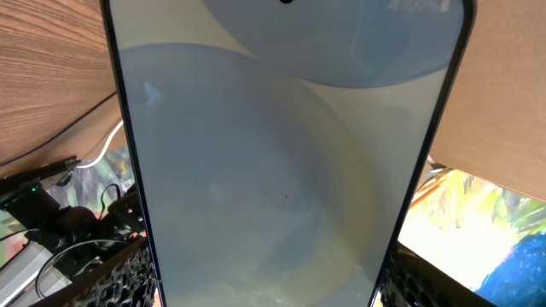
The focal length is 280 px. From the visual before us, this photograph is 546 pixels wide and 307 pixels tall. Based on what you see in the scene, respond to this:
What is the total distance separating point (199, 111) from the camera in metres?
0.070

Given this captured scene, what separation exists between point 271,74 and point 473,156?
830 millimetres

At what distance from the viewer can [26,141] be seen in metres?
0.423

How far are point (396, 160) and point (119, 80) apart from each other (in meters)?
0.073

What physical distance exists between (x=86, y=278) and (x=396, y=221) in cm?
8.1

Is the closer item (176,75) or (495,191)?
(176,75)

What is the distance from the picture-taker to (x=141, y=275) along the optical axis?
0.078m

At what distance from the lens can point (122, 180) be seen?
1.011 meters

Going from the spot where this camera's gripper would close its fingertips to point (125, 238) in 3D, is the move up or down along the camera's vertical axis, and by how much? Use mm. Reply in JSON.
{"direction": "down", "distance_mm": 120}

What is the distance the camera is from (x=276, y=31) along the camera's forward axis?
2.40 inches

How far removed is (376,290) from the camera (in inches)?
3.59

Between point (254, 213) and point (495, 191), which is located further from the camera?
point (495, 191)

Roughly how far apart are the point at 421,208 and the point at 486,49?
79.1cm

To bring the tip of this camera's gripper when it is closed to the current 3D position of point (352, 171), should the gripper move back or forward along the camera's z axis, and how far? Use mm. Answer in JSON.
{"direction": "back", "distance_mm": 19}

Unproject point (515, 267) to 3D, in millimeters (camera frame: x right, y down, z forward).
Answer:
(1007, 472, 1142)

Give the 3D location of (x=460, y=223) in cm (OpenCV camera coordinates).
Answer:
(74.9, 28.1, 110.4)

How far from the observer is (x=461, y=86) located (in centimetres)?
56.1

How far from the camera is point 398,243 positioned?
0.273ft

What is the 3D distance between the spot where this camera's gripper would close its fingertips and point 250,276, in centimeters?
1.0

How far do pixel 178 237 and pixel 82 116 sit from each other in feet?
1.722

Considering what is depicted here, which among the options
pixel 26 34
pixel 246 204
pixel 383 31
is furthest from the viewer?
pixel 26 34

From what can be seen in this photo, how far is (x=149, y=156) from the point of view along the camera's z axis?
0.246 ft

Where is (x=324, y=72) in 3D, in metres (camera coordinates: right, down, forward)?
(0.012, -0.019, 0.065)

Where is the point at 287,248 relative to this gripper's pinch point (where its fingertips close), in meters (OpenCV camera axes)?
(0.005, -0.004, -0.008)

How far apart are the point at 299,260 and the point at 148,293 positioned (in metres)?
0.047

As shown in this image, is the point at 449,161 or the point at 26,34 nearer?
the point at 26,34

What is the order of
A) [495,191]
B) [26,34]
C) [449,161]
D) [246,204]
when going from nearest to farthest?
1. [246,204]
2. [26,34]
3. [449,161]
4. [495,191]
